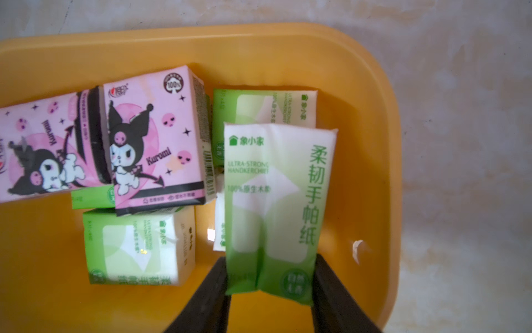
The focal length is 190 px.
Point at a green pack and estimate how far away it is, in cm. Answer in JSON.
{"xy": [278, 165], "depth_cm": 8.4}
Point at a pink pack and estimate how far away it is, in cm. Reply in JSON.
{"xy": [156, 104], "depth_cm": 10.9}
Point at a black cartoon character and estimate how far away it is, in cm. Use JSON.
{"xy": [126, 134], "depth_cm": 11.1}
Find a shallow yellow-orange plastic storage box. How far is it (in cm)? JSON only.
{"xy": [300, 56], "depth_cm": 10.6}
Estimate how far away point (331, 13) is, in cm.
15.7
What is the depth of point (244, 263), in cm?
8.5
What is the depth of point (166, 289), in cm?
14.4
